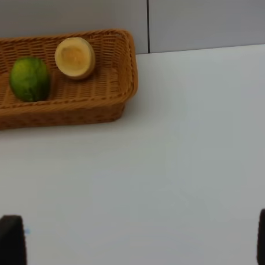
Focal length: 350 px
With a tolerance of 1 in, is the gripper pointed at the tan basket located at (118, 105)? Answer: nope
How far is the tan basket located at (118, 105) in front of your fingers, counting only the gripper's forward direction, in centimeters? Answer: About 38.1 cm, forward only.
